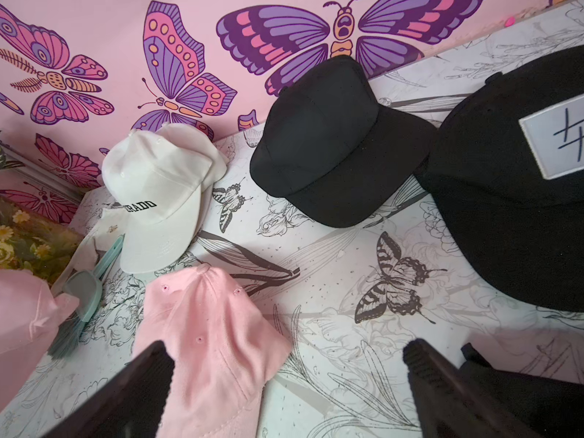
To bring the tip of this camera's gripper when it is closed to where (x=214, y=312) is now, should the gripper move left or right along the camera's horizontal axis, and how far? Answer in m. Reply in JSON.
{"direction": "left", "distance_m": 0.074}

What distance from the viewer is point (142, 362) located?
0.080 meters

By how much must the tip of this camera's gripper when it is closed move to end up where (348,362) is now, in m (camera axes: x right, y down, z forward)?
(0.052, 0.073, 0.133)

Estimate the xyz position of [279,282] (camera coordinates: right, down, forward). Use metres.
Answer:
(-0.016, 0.070, 0.294)

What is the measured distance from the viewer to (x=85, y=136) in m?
0.545

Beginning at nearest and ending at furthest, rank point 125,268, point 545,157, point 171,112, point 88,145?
point 545,157 < point 125,268 < point 171,112 < point 88,145

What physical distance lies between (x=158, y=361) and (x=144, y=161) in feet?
1.017

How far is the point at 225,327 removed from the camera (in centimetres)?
22.6

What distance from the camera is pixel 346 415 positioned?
0.694 ft

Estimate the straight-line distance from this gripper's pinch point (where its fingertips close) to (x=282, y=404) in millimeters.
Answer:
180

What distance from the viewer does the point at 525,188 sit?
19.9 cm

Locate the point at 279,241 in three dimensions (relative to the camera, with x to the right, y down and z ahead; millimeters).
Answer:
(-17, 27, 320)

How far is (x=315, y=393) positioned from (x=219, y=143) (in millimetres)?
427

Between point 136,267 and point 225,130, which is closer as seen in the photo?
point 136,267

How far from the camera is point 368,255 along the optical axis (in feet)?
0.869

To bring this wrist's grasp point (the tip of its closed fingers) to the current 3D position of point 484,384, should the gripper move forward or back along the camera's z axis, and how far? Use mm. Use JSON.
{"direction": "forward", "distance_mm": 61}

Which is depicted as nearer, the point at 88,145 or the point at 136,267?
the point at 136,267

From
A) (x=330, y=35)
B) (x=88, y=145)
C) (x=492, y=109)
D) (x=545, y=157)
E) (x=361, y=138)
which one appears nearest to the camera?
(x=545, y=157)

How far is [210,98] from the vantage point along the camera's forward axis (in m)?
0.458

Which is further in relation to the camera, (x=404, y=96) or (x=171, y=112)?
(x=171, y=112)

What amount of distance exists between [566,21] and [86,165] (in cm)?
92.0

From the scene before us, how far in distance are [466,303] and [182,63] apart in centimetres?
49.5

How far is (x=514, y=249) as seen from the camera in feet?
0.656

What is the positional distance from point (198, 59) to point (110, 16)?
130 millimetres

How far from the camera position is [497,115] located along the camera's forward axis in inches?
8.29

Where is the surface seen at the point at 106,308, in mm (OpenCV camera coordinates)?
(-313, 141, 408)

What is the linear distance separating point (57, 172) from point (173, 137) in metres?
0.519
